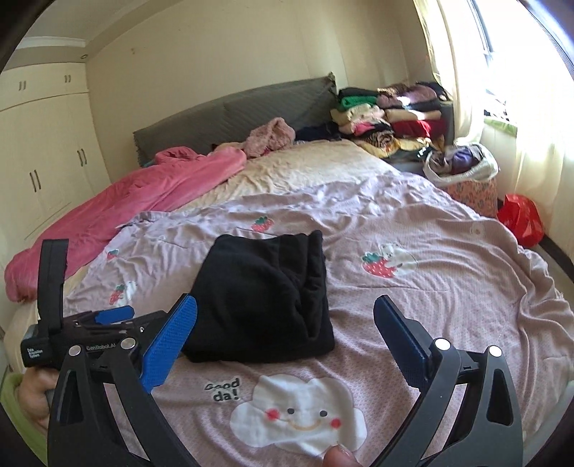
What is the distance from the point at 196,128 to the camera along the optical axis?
188.0cm

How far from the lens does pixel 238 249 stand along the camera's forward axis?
379 millimetres

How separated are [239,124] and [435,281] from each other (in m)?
2.06

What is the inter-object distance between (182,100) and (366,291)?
2.53m

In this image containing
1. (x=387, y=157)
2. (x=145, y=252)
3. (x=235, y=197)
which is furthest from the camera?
(x=387, y=157)

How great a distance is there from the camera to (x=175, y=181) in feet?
3.13

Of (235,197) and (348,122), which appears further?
(348,122)

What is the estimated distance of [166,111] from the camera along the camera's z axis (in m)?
1.90

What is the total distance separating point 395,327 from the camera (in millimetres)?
81

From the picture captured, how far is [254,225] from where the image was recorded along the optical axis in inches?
21.49

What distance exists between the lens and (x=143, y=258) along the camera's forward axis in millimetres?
503

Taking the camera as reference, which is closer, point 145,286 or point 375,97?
point 145,286

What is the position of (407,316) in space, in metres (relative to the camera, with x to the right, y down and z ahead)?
(0.154, 0.101, 0.235)

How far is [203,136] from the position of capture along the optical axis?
6.263 ft

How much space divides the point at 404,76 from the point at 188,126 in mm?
2480

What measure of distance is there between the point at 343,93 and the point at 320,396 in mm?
1897

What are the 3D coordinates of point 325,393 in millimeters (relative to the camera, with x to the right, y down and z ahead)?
(42, 166, 187)

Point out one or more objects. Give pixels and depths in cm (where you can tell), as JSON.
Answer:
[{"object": "grey headboard", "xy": [233, 111], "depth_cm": 183.4}, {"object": "red bag", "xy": [520, 219]}]
